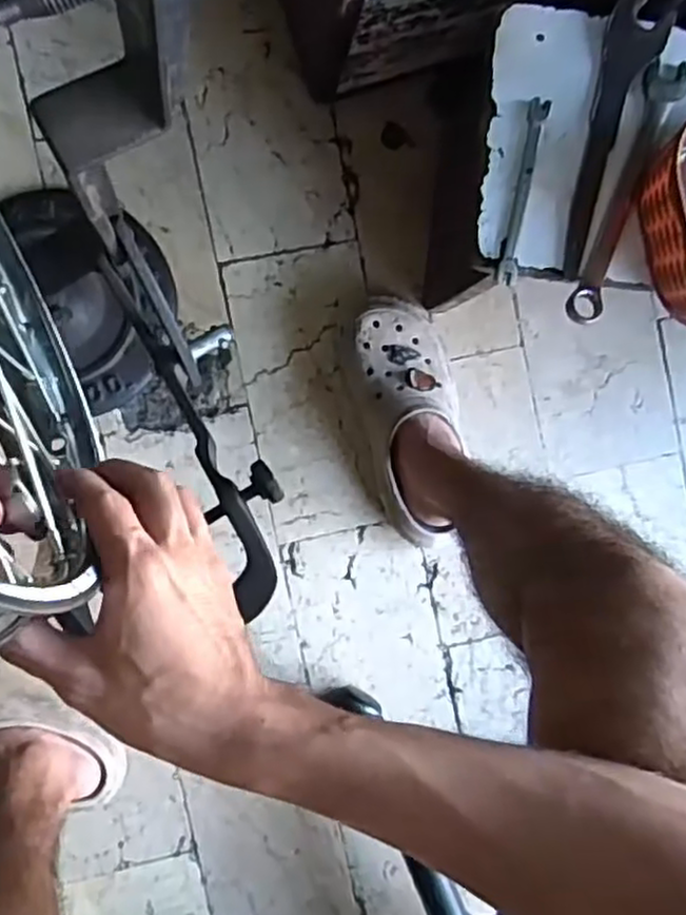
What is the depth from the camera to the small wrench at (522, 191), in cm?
54.0
